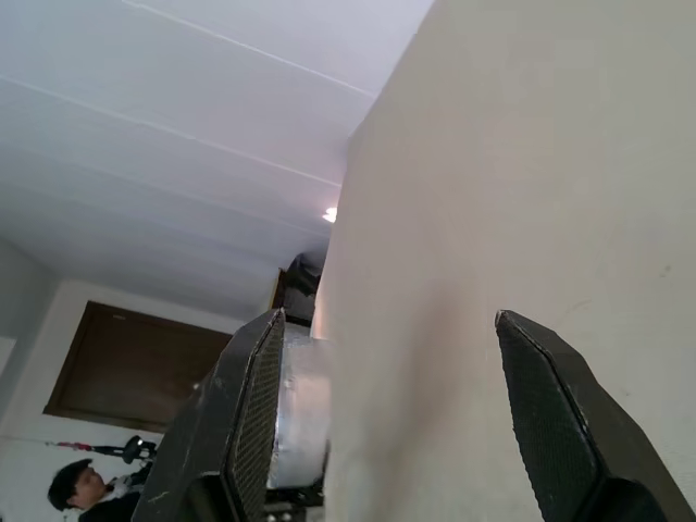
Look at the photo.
Need depth of the surface at (623, 326) from the camera.
A: 80.2 cm B: 36.5 cm C: 16.7 cm
C
Next: depth of the surface at (373, 113) minus depth of the surface at (252, 395).
A: 143.2 cm B: 75.8 cm
B
What is the Euclidean distance between the surface at (539, 328) and the surface at (338, 259)?
A: 141.1 cm B: 614.5 cm C: 294.4 cm D: 67.6 cm
D
The surface at (270, 42) is how far from the camera?
A: 39.6 cm B: 19.6 cm C: 79.9 cm D: 161.4 cm
C
Find the depth of the surface at (539, 328).
A: 9.3 cm B: 5.0 cm
A
Work out which of the surface at (338, 259) and the surface at (239, 460) is closer to the camera.
A: the surface at (239, 460) B: the surface at (338, 259)
A
